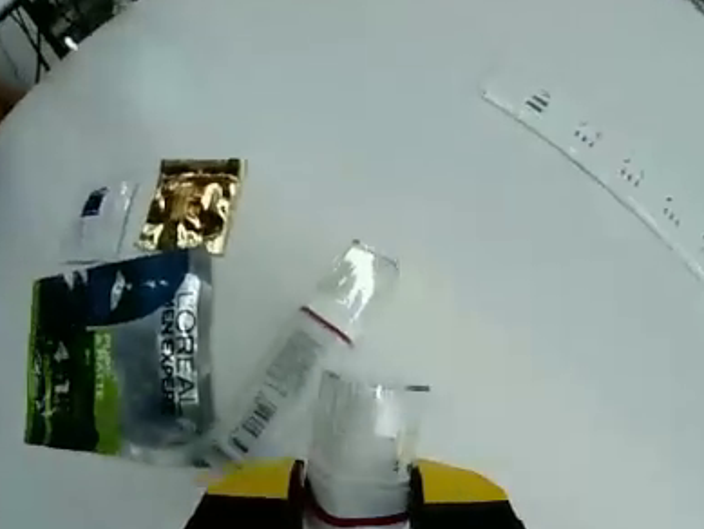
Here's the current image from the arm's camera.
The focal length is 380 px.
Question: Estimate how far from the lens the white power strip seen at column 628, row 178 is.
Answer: 21.1 cm.

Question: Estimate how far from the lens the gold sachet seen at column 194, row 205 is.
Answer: 21.8 cm.

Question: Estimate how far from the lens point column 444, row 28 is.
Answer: 27.2 cm.

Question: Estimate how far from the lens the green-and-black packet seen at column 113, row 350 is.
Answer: 18.5 cm.

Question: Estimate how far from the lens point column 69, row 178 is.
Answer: 24.3 cm.

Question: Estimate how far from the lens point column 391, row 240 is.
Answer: 20.3 cm.

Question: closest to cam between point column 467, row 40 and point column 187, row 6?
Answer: Point column 467, row 40.

